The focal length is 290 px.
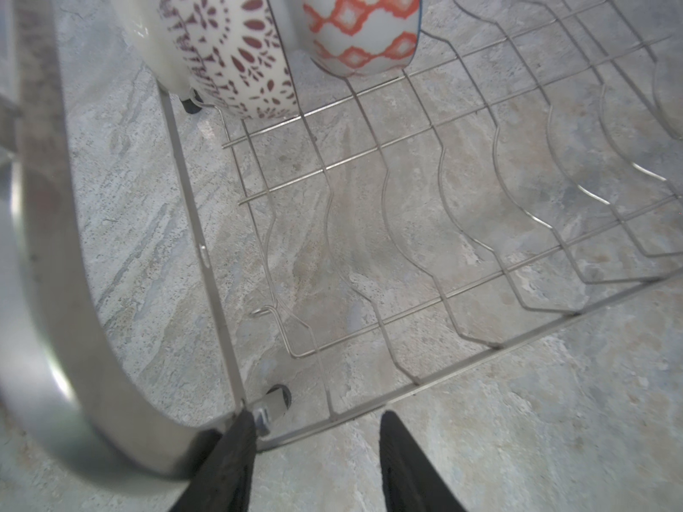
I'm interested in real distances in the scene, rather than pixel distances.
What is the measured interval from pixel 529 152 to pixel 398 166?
98mm

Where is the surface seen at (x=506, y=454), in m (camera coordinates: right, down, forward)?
(0.096, 0.109, 0.174)

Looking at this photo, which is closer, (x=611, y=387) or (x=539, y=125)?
(x=611, y=387)

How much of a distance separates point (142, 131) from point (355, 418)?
0.862 feet

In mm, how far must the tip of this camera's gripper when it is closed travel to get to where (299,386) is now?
93

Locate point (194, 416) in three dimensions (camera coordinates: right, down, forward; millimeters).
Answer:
(-93, 95, 172)

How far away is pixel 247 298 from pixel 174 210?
8.8cm

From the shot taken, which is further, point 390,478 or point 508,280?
point 508,280

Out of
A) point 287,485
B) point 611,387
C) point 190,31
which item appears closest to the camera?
point 190,31

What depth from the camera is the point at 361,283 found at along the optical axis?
199 mm

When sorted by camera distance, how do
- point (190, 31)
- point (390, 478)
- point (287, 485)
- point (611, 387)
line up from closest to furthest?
point (390, 478) → point (190, 31) → point (287, 485) → point (611, 387)

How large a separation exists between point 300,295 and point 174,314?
8.9cm

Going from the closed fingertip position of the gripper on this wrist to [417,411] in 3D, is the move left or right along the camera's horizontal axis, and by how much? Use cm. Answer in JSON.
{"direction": "right", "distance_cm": 5.5}

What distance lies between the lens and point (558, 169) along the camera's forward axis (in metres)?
0.226

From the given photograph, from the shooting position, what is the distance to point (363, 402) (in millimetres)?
179

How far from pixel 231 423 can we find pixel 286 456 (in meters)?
0.104

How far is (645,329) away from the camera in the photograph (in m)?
0.197

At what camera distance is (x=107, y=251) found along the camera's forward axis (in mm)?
199

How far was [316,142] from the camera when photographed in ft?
0.746

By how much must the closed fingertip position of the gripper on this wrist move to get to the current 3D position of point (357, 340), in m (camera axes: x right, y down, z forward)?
(0.018, -0.001, 0.096)

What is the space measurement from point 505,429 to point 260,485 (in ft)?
0.492

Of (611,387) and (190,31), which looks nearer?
(190,31)

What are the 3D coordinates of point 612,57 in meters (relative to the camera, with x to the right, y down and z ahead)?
(0.213, -0.147, 0.251)

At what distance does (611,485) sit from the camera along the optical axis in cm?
17.3

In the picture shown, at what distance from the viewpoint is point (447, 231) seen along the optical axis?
21.1 cm

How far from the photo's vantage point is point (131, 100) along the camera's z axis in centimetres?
23.5

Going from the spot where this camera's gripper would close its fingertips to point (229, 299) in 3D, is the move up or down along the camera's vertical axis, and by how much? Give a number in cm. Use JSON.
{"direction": "up", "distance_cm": 2.5}
